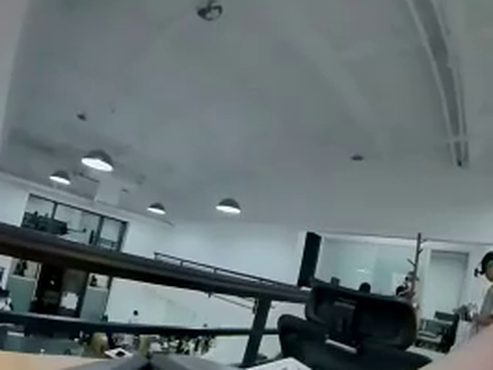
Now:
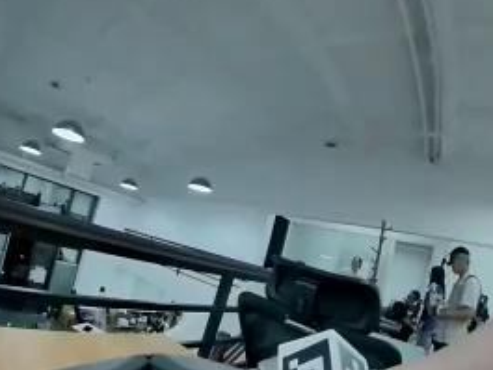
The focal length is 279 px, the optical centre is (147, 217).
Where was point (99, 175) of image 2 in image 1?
[127, 201]
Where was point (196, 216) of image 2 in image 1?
[225, 237]
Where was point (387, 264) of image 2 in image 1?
[424, 275]
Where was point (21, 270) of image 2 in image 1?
[52, 296]
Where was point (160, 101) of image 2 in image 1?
[184, 126]
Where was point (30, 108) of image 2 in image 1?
[58, 139]
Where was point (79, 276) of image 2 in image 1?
[110, 301]
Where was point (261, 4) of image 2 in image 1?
[276, 26]
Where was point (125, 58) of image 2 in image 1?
[148, 87]
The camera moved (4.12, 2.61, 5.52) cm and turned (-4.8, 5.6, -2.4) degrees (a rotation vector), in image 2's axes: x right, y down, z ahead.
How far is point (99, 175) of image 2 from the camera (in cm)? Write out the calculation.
In image 1: (127, 201)
Lens distortion: small
Without the rotation = (127, 201) rotated by (4.8, -5.6, 2.4) degrees = (100, 176)
Disparity in x = 100 − 99 = 1 px, too small to triangulate
Depth by eye ≈ 663.2 cm
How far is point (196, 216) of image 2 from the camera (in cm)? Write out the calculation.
In image 1: (225, 237)
Lens distortion: small
Without the rotation = (225, 237) rotated by (4.8, -5.6, 2.4) degrees = (196, 216)
Disparity in x = 196 − 196 = 0 px, too small to triangulate
Depth by eye ≈ 647.4 cm
